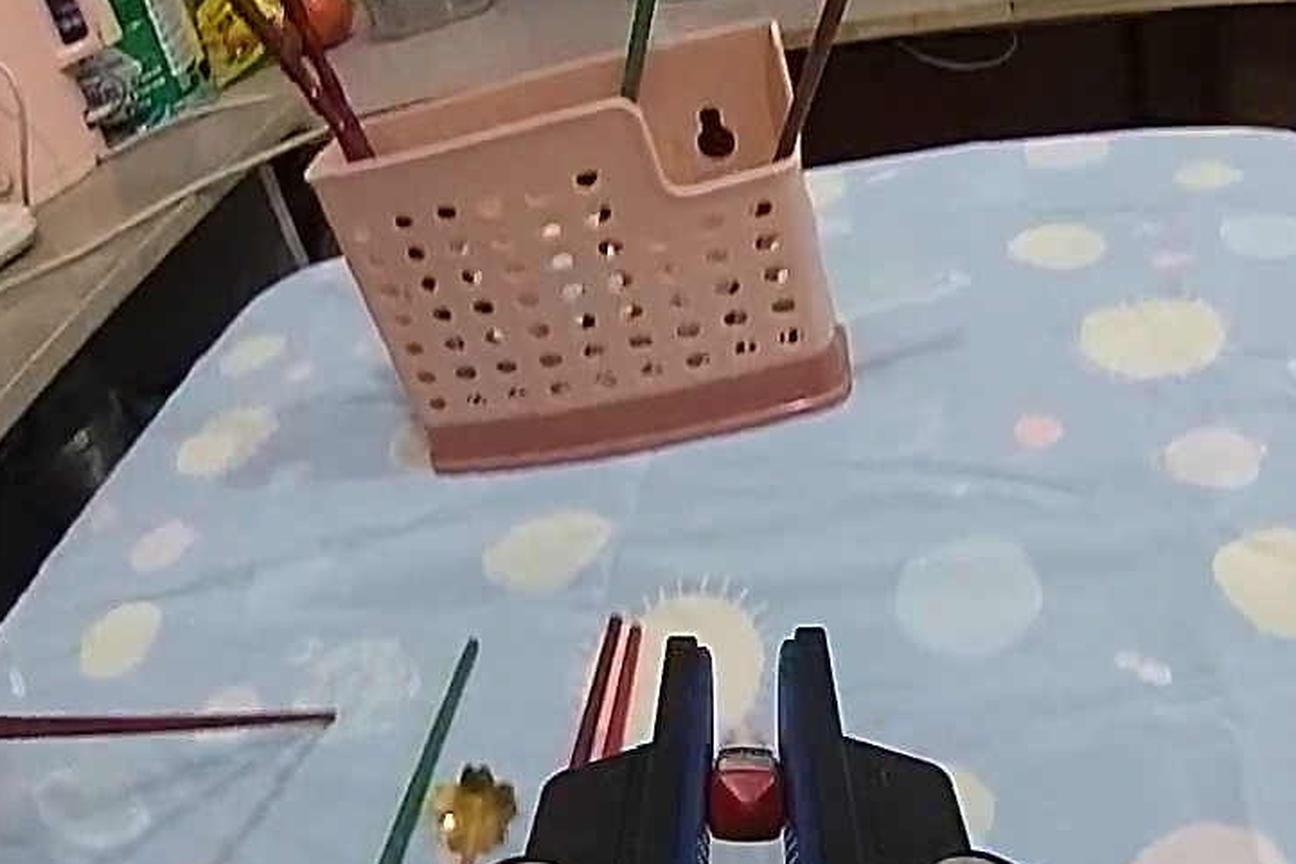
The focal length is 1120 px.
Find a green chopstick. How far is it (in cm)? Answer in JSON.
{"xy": [416, 793], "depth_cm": 33.2}
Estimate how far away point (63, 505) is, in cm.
71.9
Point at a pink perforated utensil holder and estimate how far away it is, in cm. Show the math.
Location: (581, 290)
Endpoints: (536, 74), (622, 454)
Size in the image = √((622 - 536)² + (454 - 74)²) = 390 px
Actual size ≈ 16.0 cm
Depth = focal length × actual size / size in the image = 1120 × 16.0 / 390 = 45.9 cm
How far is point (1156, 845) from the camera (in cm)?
26.3
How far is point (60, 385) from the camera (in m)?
0.736
